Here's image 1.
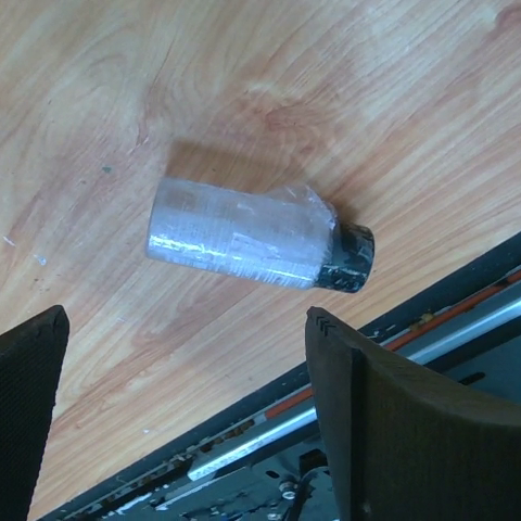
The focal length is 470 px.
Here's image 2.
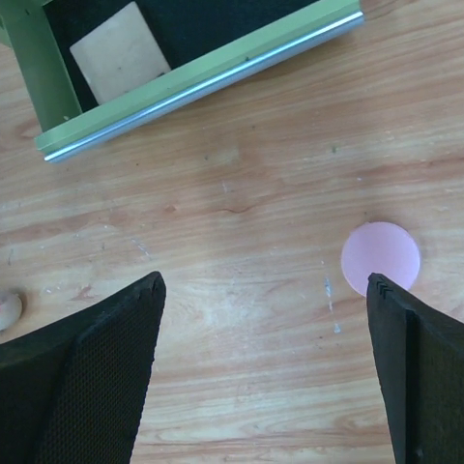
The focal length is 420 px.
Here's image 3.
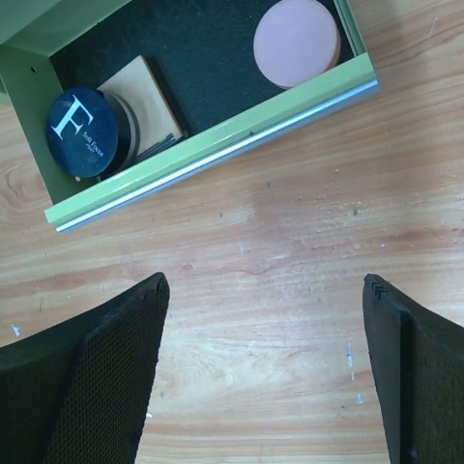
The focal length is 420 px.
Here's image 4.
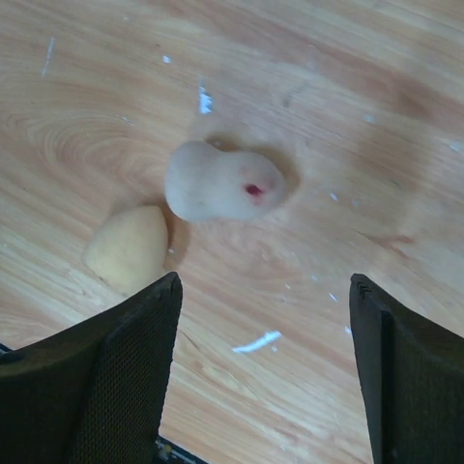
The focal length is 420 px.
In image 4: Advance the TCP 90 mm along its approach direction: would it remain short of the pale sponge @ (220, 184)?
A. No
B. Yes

A.

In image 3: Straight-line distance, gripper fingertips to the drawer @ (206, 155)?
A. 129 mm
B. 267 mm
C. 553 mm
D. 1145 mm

A.

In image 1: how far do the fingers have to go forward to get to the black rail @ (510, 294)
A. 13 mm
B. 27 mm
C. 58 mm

C.

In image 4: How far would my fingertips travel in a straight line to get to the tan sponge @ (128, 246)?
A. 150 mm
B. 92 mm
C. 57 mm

B.

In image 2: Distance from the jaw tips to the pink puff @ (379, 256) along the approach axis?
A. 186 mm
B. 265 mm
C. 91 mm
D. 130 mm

C.

